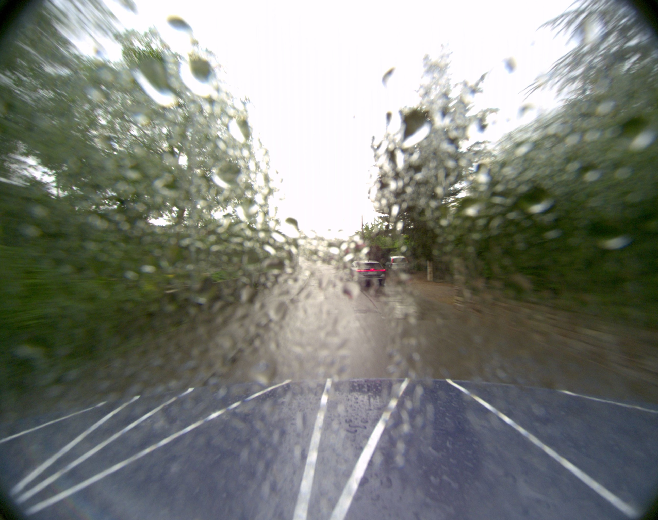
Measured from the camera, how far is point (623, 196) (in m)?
2.47

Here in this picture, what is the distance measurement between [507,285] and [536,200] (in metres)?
2.03

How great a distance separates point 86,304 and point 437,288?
12.9m

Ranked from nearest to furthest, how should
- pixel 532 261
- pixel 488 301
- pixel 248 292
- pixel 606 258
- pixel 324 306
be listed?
pixel 606 258, pixel 532 261, pixel 488 301, pixel 324 306, pixel 248 292

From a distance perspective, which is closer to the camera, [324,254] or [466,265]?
[466,265]

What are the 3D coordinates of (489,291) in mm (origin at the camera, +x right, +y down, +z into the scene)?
(3711, 684, 5387)

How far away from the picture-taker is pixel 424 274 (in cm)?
1890

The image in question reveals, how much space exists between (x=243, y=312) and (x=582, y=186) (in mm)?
7597

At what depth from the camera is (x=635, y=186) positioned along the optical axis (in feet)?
7.76

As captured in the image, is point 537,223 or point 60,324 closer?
point 60,324

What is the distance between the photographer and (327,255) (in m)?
55.8

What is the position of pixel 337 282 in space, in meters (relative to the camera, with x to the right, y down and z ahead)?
(0.52, 1.48, 17.07)

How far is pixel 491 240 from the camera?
494 cm

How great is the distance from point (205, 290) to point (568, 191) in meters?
7.47

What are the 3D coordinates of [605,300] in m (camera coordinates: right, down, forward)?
(3.66, 0.50, 3.07)

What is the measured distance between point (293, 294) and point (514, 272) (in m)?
8.44

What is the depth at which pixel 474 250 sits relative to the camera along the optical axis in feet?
18.1

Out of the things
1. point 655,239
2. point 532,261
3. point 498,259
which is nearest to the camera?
point 655,239

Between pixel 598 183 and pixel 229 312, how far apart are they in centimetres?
816

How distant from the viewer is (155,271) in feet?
27.1

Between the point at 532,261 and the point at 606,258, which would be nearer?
the point at 606,258

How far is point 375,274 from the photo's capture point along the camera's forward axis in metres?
13.0

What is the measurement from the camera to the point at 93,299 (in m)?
3.73
